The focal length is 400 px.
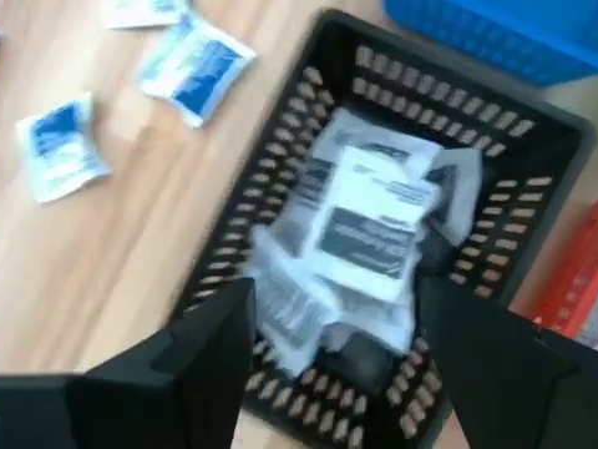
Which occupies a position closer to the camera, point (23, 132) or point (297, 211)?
point (297, 211)

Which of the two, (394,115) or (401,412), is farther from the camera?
(394,115)

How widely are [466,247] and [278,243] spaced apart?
0.087m

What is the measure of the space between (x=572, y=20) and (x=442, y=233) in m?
0.120

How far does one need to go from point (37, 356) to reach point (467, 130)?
0.257m

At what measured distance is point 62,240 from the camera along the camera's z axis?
0.749ft

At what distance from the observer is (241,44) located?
0.704 ft

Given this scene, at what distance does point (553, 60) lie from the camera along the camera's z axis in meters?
0.149

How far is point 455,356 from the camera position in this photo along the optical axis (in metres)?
0.087

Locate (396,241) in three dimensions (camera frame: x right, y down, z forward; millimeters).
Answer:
(40, 7, 165)

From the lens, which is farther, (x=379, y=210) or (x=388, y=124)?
(x=388, y=124)

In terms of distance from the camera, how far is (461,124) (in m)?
0.175

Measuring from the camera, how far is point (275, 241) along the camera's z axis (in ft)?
0.564

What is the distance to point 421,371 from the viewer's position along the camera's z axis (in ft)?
0.556

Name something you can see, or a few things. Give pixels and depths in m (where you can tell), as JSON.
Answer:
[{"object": "black mesh tray", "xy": [502, 137]}, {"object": "white packets", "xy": [371, 218], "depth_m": 0.168}]

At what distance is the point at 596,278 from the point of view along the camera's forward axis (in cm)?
13.5

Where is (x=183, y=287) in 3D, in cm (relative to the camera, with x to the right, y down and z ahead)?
(-4.6, 2.5, 16.1)

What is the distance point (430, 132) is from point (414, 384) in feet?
0.379
